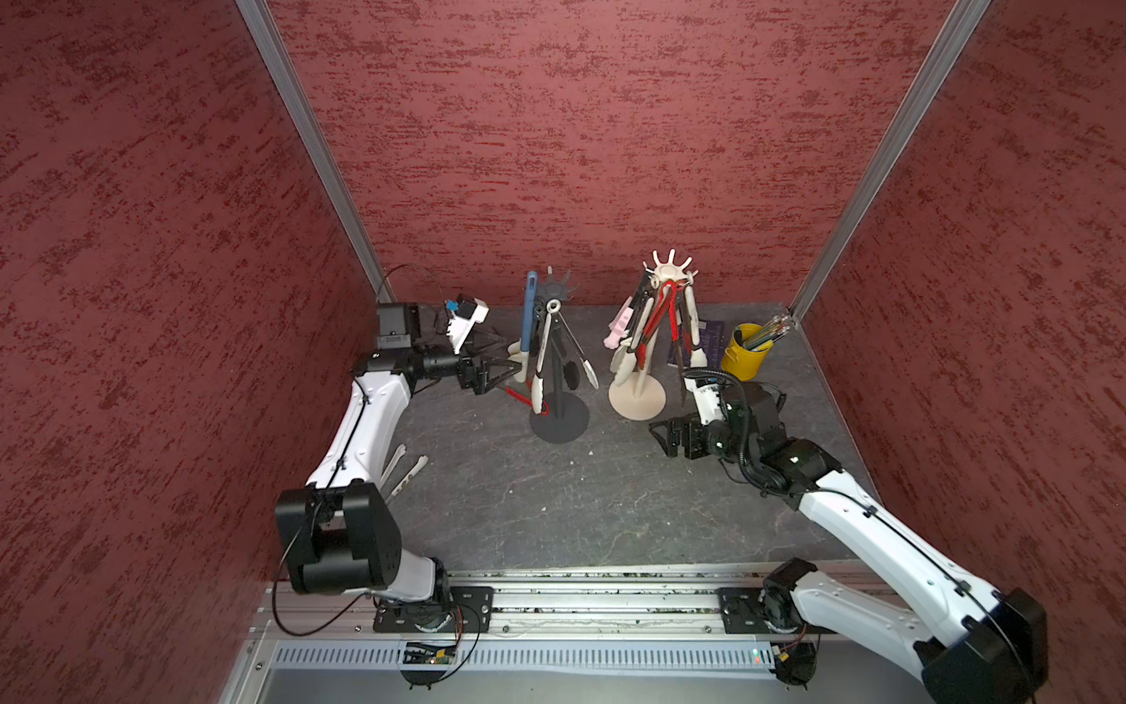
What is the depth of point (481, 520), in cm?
85.8
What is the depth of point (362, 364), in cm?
58.6
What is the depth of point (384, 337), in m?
0.645
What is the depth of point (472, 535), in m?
0.840
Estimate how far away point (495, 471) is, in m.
0.923
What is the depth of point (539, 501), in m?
0.887
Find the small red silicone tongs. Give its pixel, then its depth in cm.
(671, 286), 70.4 cm
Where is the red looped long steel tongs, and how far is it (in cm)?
(676, 288), 72.3 cm
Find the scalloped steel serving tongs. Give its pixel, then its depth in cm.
(624, 357), 82.2 cm
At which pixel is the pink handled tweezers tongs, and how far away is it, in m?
(618, 328), 0.800 m
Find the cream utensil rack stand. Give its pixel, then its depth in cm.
(637, 397), 103.8 cm
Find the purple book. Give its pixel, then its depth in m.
(712, 335), 1.160 m
